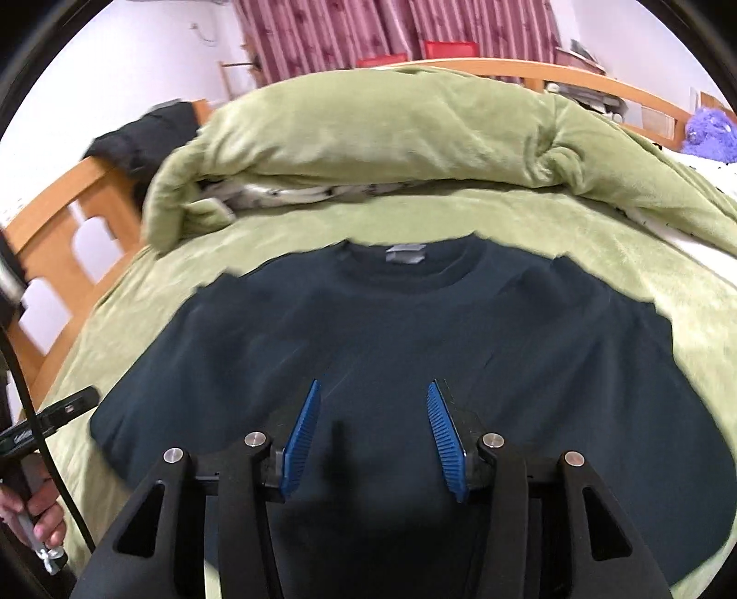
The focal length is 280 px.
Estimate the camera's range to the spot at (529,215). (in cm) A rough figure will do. I'd estimate 34cm.
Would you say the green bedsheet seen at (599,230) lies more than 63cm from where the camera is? no
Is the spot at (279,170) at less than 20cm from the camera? no
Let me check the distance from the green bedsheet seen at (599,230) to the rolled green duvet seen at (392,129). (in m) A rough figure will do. Around 0.33m.
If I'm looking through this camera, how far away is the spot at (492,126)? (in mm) Depth: 348mm.
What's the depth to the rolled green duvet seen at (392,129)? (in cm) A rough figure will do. 36cm from the camera.
